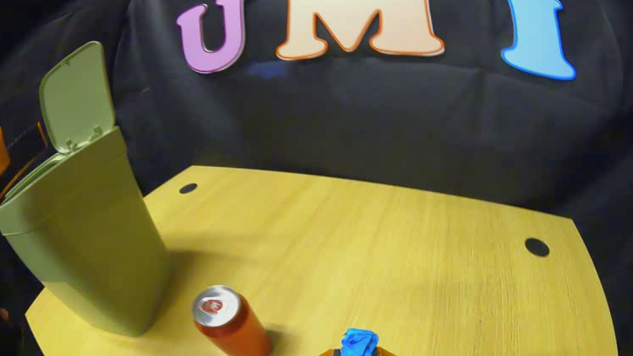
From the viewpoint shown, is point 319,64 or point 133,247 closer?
point 133,247

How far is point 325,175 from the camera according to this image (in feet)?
2.32

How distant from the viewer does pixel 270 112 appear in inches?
26.47

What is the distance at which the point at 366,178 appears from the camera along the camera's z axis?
664 millimetres

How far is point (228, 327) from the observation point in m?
0.21

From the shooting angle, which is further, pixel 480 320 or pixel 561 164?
pixel 561 164

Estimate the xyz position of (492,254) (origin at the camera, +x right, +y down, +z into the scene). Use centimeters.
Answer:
(30.4, 13.1, 39.6)

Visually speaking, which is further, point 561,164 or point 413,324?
point 561,164

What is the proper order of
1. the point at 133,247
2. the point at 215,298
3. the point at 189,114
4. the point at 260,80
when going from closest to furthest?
the point at 215,298, the point at 133,247, the point at 260,80, the point at 189,114

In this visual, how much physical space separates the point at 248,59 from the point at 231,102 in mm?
142

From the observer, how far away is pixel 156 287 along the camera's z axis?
36.6 cm

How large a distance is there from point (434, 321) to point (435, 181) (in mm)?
383

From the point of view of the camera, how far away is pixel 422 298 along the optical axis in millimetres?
332

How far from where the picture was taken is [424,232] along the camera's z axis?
0.47 m

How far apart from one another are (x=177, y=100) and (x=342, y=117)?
0.53m

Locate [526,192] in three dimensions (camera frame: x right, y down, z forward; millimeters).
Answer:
(469, 0, 506)

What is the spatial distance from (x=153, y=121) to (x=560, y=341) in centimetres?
116.6

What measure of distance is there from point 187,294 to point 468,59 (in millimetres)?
687

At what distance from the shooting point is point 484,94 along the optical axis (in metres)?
0.46

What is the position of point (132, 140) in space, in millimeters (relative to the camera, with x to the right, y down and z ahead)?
(-622, -198, 797)

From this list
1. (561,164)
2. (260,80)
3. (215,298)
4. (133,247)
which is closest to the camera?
(215,298)

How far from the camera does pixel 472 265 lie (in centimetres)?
37.8

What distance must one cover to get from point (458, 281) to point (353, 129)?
41.5 cm
